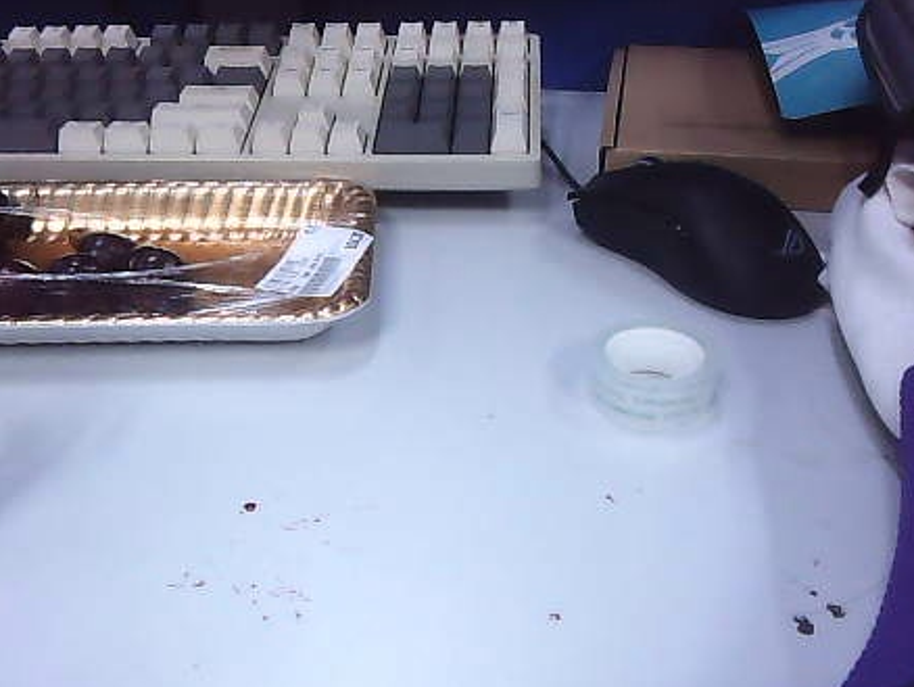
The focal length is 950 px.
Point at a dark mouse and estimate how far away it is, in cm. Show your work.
Pixel: (695, 222)
Opposite edges: (606, 172), (824, 299)
Size in the image = √((824 - 606)² + (299 - 172)²) = 252 px
Physical size ≈ 11.6 cm
Distance = focal length · physical size / size in the image = 950 · 11.6 / 252 = 43.7 cm
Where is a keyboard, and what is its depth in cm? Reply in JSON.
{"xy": [426, 103], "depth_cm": 50.3}
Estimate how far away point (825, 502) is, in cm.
31.0
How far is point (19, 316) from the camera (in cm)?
37.2
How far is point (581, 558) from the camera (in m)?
0.293
